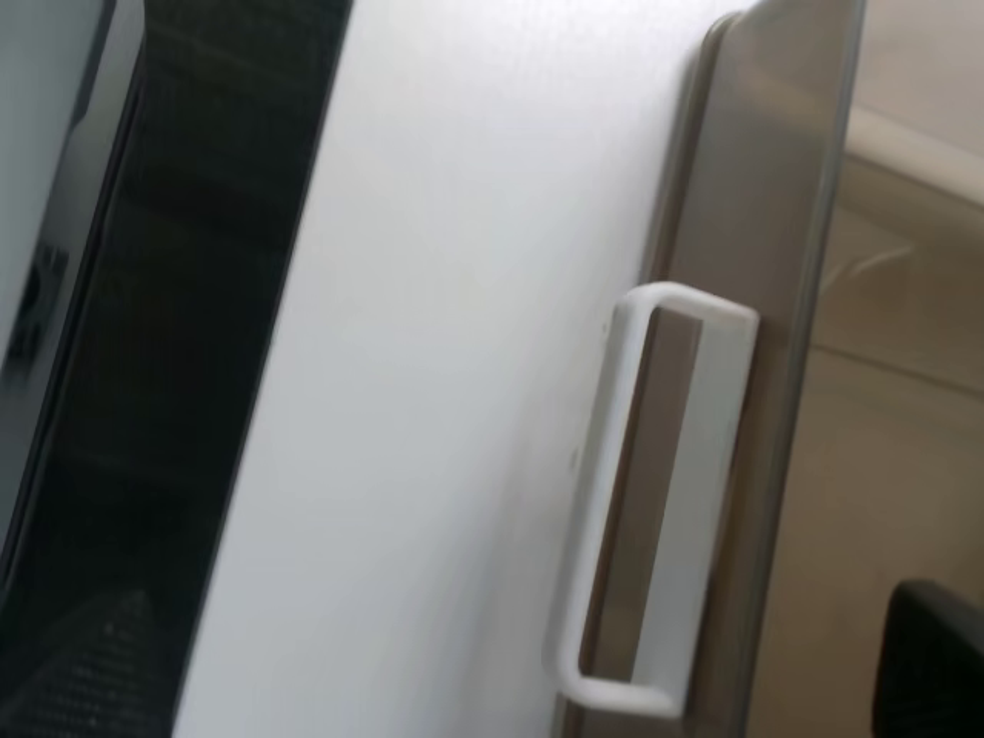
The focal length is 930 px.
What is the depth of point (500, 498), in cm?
27.7
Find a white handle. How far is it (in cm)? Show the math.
Pixel: (654, 692)
Endpoints: (608, 709), (689, 288)
Apparent size = sqrt((689 - 608)^2 + (709 - 288)^2) = 429 px
Real size: about 10.1 cm
Distance from the camera = focal length * real size / apparent size = 930 * 10.1 / 429 = 21.9 cm
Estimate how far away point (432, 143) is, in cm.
27.4
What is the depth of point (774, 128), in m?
0.244
